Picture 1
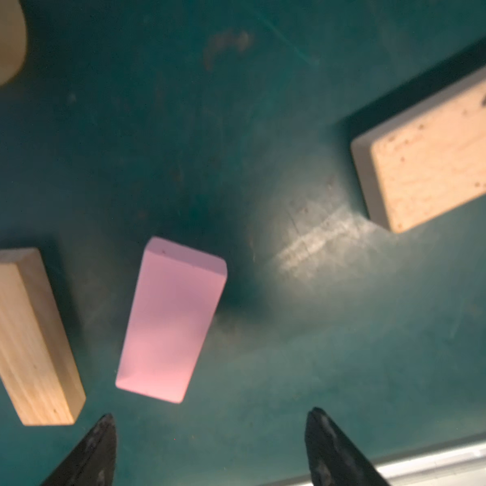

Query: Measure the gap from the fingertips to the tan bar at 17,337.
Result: 3.1 inches
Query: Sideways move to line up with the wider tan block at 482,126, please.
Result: Right 3.0 inches
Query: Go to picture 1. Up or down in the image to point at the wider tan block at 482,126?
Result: Up
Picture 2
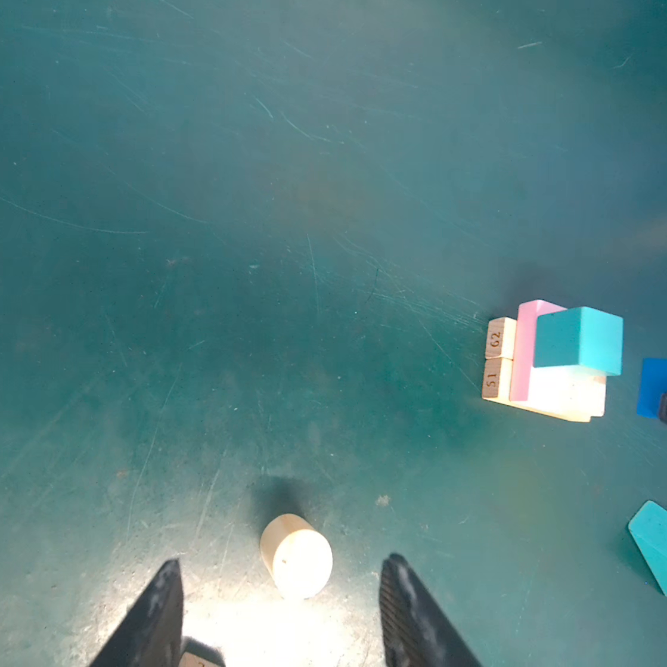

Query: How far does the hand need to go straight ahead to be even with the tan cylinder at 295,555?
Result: 2.6 inches
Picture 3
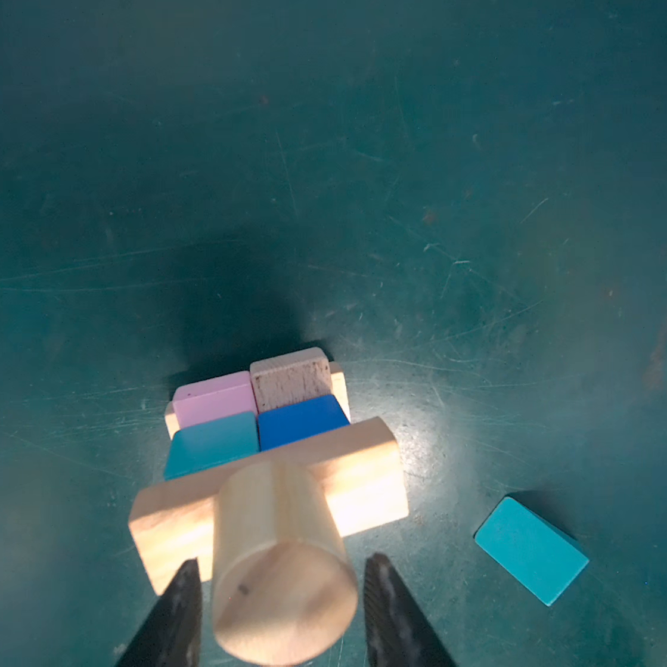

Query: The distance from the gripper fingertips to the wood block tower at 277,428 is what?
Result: 1.9 inches
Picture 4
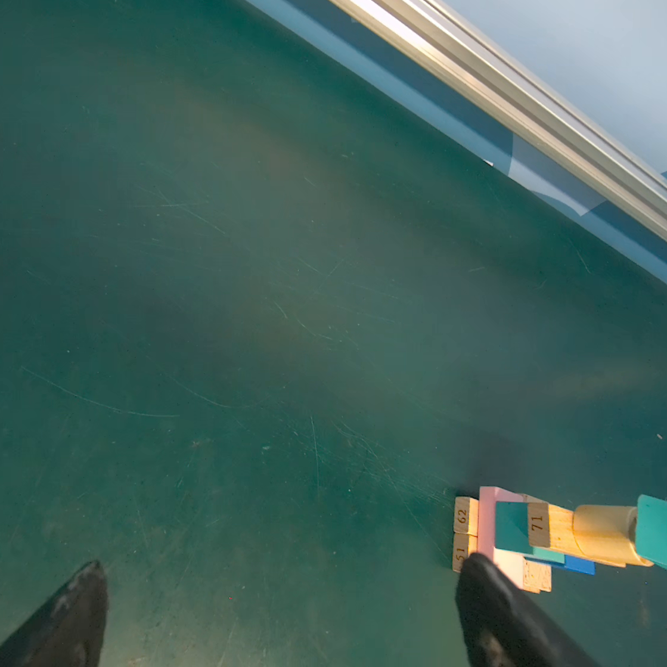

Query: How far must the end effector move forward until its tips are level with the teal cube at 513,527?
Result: 4.9 inches
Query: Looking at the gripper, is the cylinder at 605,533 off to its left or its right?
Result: Right
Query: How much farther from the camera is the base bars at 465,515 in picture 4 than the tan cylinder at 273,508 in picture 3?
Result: 8.1 inches
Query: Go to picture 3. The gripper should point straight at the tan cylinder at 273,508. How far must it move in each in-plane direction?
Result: Left 0.0 inches; up 0.6 inches
